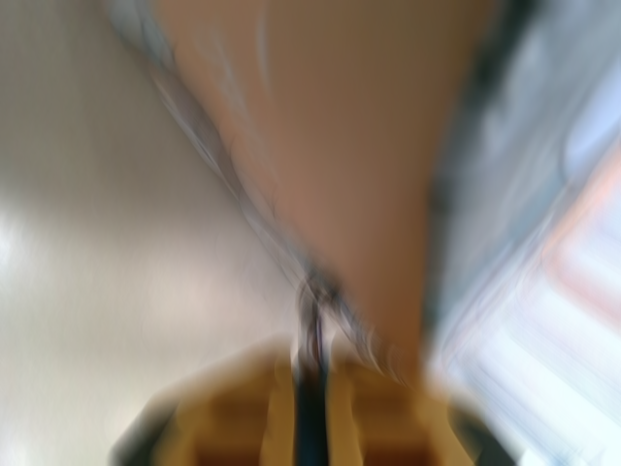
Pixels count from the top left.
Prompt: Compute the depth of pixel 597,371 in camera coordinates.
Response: ~58.6 cm

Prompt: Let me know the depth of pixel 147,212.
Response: ~10.4 cm

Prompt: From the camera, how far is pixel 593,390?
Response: ~58.1 cm

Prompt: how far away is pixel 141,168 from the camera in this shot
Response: ~9.5 cm

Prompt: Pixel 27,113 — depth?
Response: ~7.2 cm

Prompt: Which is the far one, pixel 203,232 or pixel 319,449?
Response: Pixel 203,232

